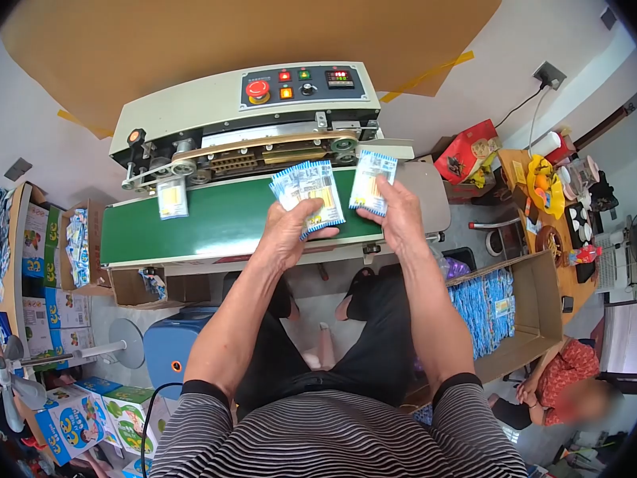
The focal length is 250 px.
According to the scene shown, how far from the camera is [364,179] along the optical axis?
1.304ft

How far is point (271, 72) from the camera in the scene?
38.2cm

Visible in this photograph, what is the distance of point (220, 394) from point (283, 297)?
0.603m

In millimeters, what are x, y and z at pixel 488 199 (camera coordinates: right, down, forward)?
(1009, -231, 1175)

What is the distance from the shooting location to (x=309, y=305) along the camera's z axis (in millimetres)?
1036

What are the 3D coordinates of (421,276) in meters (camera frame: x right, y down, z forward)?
(0.155, 0.057, 0.343)

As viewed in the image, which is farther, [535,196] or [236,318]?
[535,196]

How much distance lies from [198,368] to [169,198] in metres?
0.318

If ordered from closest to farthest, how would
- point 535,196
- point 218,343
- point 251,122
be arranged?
point 218,343, point 251,122, point 535,196

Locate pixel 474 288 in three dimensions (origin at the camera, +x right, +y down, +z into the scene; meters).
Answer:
(0.534, 0.171, 0.701)

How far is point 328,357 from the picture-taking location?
0.691m

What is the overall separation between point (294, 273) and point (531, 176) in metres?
1.402

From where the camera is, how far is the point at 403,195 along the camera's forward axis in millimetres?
376

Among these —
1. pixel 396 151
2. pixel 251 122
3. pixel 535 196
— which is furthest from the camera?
pixel 535 196

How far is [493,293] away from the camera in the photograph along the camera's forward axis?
738mm

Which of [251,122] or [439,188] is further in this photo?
[439,188]

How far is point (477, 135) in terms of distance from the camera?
810 mm

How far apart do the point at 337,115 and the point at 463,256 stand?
0.791 metres

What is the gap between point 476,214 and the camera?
1180mm

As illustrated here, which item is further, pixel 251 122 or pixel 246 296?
pixel 251 122

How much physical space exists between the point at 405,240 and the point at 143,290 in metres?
0.981

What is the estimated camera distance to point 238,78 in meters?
0.373

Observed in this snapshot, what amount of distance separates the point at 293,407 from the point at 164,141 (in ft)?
1.711
